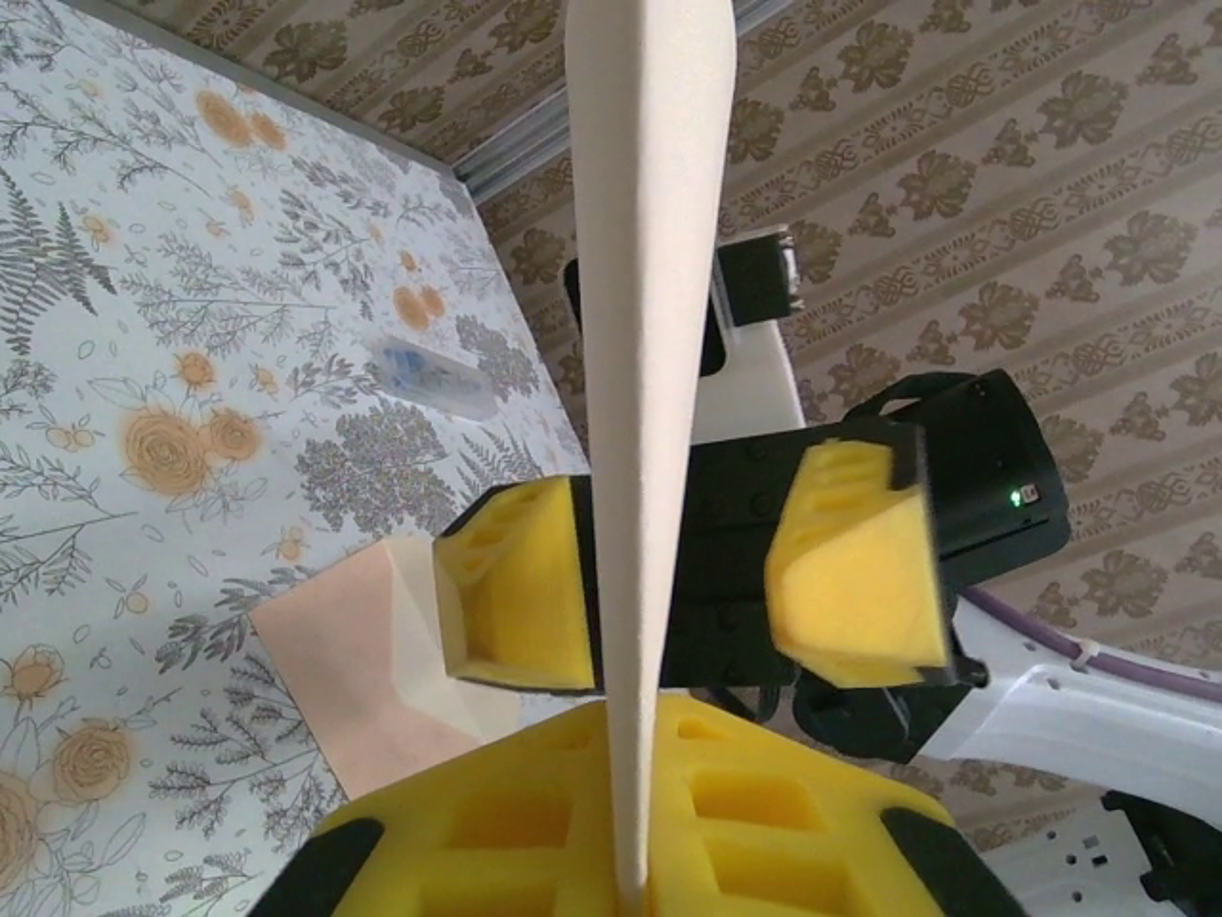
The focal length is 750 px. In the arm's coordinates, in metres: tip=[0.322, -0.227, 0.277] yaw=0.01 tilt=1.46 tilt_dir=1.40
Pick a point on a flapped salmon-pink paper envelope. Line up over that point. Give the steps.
Flapped salmon-pink paper envelope: pixel (350, 639)
Going straight down, the gripper lands: left of the image
Offset right in the image ≈ 0.121 m
Offset up in the image ≈ 0.208 m
Image right, in the arm's axes = (cos(yaw), sin(yaw)) = (cos(0.01), sin(0.01)) = (1.000, 0.010)
Image up, in the arm's axes = (-sin(yaw), cos(yaw)) = (-0.010, 1.000)
Move = offset right × image right + offset up × image up = 0.121 × (1.000, 0.010) + 0.208 × (-0.010, 1.000) = (0.119, 0.209) m
Target = tip + move = (0.322, -0.227) + (0.119, 0.209) = (0.441, -0.018) m
Distance to move = √(0.119² + 0.209²) = 0.241 m
Already lined up (within 0.02 m)? 0.241 ≥ 0.02, so no
